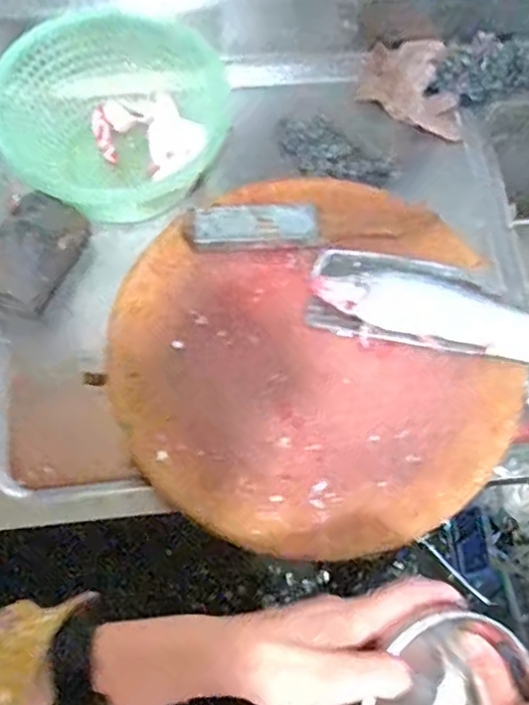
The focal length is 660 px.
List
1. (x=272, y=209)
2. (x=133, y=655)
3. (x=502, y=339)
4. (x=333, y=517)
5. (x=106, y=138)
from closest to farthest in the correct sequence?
(x=133, y=655) < (x=333, y=517) < (x=502, y=339) < (x=272, y=209) < (x=106, y=138)

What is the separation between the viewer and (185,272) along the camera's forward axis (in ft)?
2.310

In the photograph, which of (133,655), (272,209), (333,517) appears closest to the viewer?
(133,655)

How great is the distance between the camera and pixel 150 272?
0.699 m

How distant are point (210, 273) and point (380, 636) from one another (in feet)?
1.440

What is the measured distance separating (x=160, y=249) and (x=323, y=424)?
251mm

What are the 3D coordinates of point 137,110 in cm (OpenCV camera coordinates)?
(-15.3, -27.7, 84.3)

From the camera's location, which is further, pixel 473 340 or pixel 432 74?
pixel 432 74

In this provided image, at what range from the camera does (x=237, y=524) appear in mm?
588

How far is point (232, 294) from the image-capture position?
0.706 m

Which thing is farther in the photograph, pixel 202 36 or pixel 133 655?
pixel 202 36

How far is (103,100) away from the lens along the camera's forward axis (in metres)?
0.832

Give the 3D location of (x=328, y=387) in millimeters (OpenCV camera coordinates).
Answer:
(63, 41, 668)

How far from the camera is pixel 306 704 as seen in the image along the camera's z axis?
0.332m

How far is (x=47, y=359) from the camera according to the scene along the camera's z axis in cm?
70.6

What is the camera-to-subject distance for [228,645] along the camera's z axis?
1.144ft

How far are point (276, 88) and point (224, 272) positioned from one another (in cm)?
29.9

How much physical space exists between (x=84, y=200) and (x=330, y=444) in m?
0.364

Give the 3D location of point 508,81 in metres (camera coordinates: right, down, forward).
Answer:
(0.300, -0.322, 0.893)

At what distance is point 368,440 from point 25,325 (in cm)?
37.8

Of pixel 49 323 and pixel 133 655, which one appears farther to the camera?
pixel 49 323

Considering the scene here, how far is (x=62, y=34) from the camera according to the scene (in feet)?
2.599

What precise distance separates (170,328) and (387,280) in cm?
22.5
